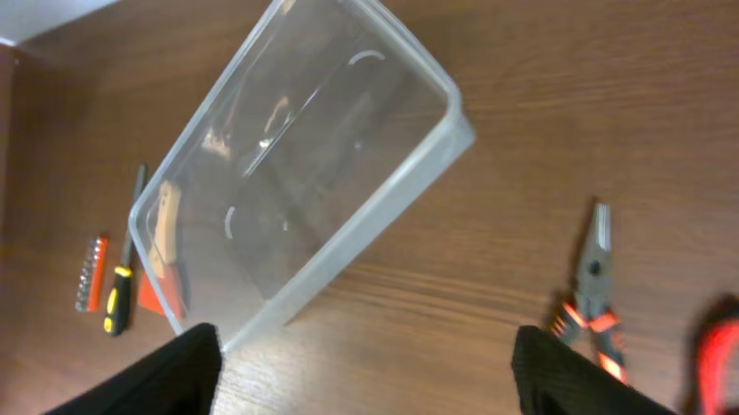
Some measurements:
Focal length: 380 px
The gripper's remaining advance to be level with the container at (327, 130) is 31.6 cm.
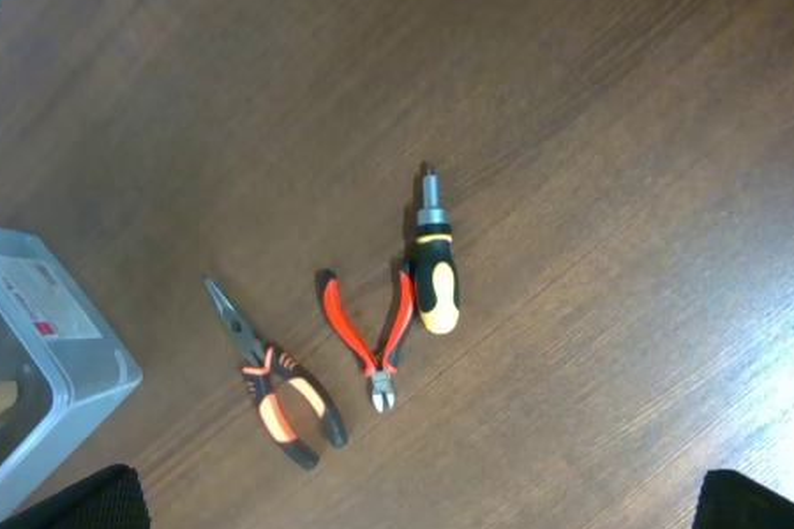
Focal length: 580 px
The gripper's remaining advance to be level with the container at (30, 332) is 25.0 cm.
